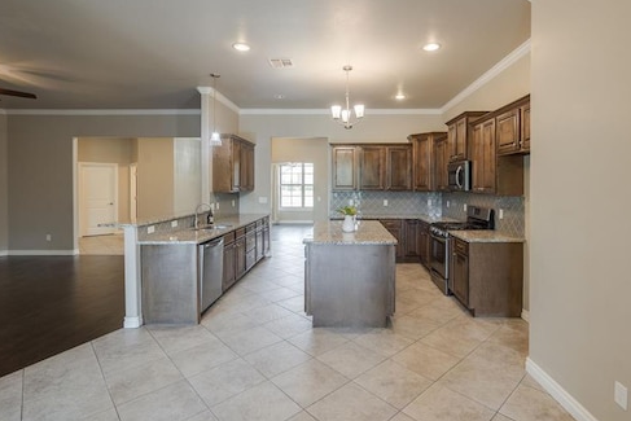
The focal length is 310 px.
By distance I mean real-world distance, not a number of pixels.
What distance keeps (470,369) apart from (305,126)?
204 inches

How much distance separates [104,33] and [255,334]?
3489mm

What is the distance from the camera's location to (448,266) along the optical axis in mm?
4090

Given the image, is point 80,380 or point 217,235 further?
point 217,235

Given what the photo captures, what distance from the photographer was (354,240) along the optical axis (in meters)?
3.26

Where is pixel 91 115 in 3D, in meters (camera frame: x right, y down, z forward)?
(-4.75, -2.08, 7.06)

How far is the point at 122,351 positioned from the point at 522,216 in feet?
14.2

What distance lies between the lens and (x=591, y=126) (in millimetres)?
1696

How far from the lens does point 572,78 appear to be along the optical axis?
1.84 m

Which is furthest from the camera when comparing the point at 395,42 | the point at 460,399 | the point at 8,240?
the point at 8,240

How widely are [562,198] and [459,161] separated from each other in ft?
8.23

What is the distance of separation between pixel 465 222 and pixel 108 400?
4.62 m

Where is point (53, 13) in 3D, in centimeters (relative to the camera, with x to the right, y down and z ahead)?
(-236, -182, 297)

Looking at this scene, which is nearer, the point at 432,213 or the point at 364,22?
the point at 364,22

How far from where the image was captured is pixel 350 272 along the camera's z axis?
3.33m

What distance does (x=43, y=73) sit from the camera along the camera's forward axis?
469 cm

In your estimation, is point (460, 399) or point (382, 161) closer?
point (460, 399)

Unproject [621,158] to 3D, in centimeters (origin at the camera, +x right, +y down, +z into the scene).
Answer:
(167, -28, 151)

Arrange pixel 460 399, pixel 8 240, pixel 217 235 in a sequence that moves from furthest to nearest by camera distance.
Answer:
pixel 8 240, pixel 217 235, pixel 460 399

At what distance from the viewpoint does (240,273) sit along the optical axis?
4.93 meters

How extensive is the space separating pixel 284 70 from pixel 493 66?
2.82 meters

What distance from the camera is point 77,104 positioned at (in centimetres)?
654

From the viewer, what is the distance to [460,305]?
12.6 ft
